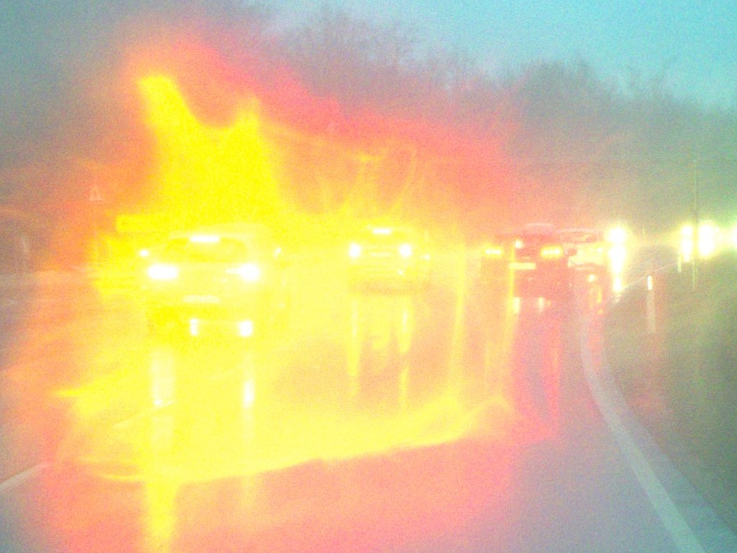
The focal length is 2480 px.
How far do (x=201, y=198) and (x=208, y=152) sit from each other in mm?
1392

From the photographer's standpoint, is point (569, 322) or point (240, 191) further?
point (240, 191)

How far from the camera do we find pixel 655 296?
114ft

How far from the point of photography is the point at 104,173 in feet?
248

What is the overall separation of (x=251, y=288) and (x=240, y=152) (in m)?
40.4

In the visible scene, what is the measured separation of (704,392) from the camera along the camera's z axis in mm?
25399

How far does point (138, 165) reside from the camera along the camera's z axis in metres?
75.3

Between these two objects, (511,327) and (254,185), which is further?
(254,185)

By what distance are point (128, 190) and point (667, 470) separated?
59603 mm

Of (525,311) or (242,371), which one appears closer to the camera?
(242,371)

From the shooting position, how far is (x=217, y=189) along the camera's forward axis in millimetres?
75230

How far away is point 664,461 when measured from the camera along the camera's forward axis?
56.8ft

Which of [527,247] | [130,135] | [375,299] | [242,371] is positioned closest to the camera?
[242,371]

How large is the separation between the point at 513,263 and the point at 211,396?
13.0 meters

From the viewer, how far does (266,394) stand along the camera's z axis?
35350mm

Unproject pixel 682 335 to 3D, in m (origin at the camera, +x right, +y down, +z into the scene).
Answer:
(4.43, 0.84, 34.88)

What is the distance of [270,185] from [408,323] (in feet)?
54.5

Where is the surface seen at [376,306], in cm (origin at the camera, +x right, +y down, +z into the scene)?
(19, 73, 5964)

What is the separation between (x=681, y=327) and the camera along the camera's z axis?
1369 inches

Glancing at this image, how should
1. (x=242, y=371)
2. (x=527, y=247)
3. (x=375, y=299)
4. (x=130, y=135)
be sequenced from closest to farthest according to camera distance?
(x=242, y=371) → (x=527, y=247) → (x=375, y=299) → (x=130, y=135)

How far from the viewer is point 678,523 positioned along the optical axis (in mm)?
13836

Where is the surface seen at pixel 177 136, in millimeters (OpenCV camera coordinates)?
(-5740, -4199, 75284)

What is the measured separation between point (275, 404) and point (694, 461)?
1722 centimetres
